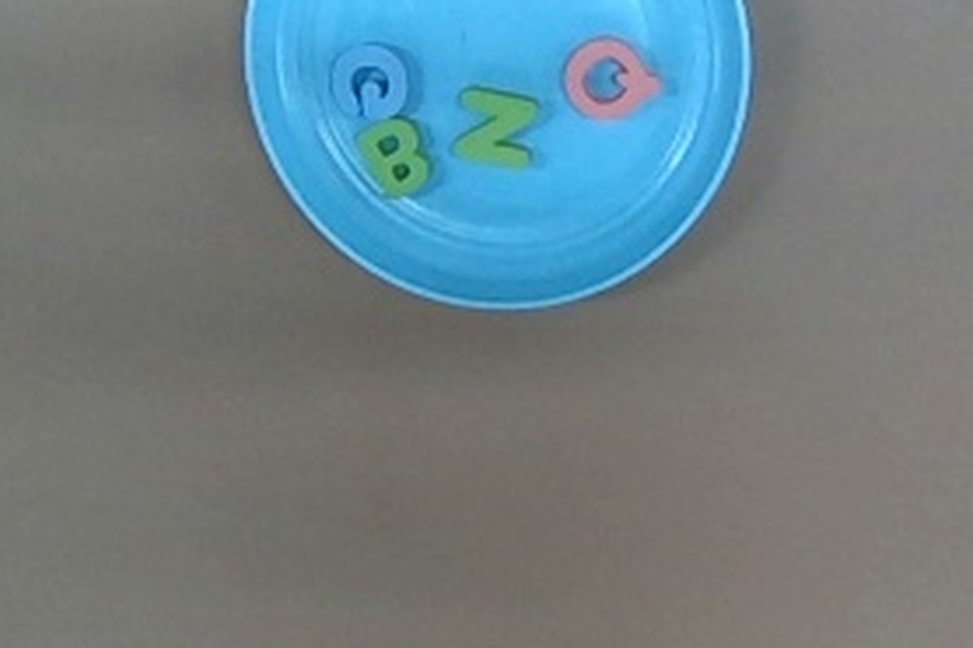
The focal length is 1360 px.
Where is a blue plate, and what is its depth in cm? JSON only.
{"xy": [498, 43], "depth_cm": 54.6}
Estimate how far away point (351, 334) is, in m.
0.59
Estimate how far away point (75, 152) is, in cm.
57.2
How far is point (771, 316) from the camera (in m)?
0.58
